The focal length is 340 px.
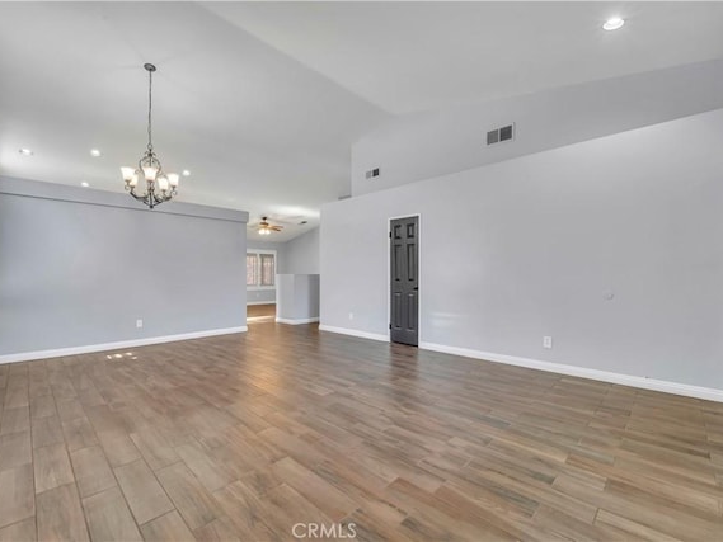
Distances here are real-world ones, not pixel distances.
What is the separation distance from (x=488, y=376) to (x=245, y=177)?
22.0 ft

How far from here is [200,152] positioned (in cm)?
650

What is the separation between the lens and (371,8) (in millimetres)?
2924

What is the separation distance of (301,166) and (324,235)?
185 centimetres

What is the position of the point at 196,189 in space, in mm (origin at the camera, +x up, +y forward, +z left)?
(2050, 8410, 4187)

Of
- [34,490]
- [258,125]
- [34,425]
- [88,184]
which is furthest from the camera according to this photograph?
[88,184]

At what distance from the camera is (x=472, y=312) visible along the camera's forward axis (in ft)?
15.6

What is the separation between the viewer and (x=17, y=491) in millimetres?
1729

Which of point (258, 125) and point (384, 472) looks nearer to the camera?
point (384, 472)

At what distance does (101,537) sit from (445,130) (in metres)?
5.94

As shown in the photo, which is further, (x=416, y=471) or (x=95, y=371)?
(x=95, y=371)

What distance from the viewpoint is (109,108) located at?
4845 mm

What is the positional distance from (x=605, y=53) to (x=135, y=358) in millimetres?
6463

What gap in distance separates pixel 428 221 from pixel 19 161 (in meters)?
8.35

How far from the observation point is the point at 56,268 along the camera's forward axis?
15.2ft

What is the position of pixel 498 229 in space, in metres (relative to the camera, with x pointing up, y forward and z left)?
(0.55, 4.51, -1.78)

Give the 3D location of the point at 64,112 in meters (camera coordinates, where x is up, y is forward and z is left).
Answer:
(2.37, 4.89, 4.44)

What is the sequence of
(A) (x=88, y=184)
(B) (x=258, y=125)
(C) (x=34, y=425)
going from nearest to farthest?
(C) (x=34, y=425), (B) (x=258, y=125), (A) (x=88, y=184)

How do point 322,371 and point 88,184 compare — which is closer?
point 322,371

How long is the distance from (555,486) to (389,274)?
408cm

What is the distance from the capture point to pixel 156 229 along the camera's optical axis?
5.62m

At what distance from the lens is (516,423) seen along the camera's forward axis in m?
2.68

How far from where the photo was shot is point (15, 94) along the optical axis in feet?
14.4
